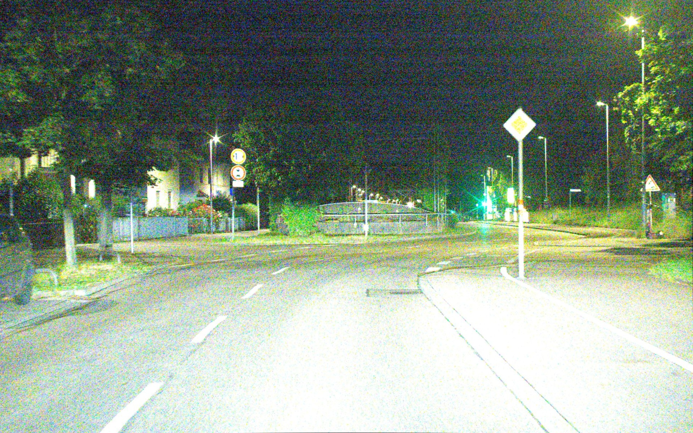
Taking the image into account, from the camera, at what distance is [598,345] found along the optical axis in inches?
476

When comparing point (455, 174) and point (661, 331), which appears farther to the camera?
point (455, 174)

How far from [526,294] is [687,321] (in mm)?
4337

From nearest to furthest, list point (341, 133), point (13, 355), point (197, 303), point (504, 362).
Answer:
point (504, 362), point (13, 355), point (197, 303), point (341, 133)

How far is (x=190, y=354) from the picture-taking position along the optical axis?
11765 millimetres

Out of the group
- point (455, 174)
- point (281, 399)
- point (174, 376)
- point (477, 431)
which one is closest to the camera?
point (477, 431)

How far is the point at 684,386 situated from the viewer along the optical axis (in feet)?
31.5

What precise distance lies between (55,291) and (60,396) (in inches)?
433

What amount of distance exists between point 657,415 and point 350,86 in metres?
44.4

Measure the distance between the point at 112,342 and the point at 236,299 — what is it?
5313 millimetres

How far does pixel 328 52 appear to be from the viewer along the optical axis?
172 feet

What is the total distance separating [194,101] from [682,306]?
913 inches

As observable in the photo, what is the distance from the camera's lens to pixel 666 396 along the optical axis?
29.9ft

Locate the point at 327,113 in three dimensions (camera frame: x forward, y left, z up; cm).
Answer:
(5135, 68, 405)

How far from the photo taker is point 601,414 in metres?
8.50

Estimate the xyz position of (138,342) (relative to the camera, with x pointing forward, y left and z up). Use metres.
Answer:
(13.05, 2.17, -1.37)

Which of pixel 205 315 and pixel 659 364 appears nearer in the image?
pixel 659 364

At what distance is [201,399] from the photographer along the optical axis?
9.01 meters

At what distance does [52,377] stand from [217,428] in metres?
3.03

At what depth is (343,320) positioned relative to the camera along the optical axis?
15.1m

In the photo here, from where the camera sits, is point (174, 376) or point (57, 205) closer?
point (174, 376)

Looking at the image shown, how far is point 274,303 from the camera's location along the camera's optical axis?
17.5 meters

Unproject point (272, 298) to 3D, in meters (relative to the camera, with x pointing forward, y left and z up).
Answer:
(18.36, 1.06, -1.27)
